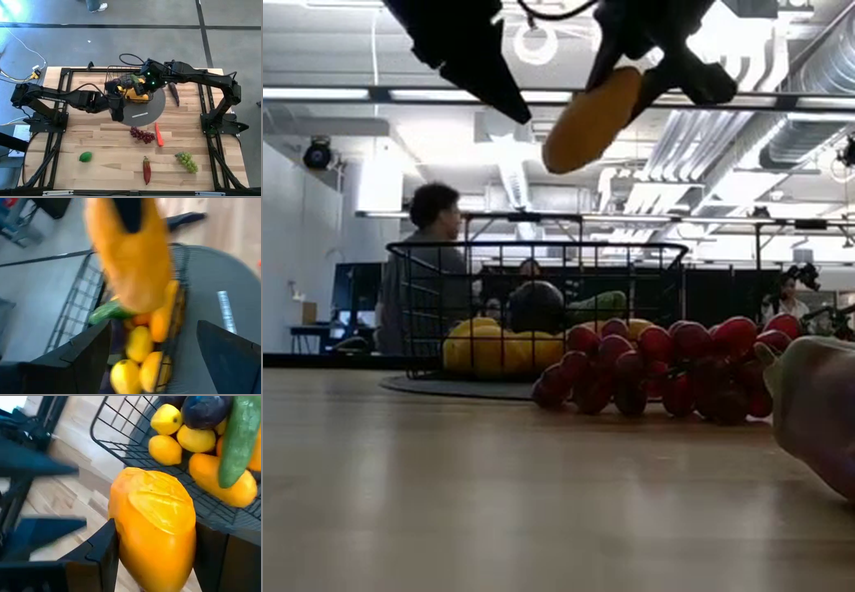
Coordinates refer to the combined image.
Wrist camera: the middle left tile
[request] Along the direction of approach, how far does the mango at (130,258) lie ahead of the tips?
[A] 15.4 in [B] 2.2 in [C] 8.1 in [D] 4.3 in
[reply] [B] 2.2 in
[request] How far is the mango at (130,258) laterally from where the fingertips are?
[A] right: 0.8 in [B] left: 0.8 in
[reply] [B] left: 0.8 in
[request] gripper cam: up or down to line up with the mango at (130,258)?
[A] up [B] down
[reply] [A] up
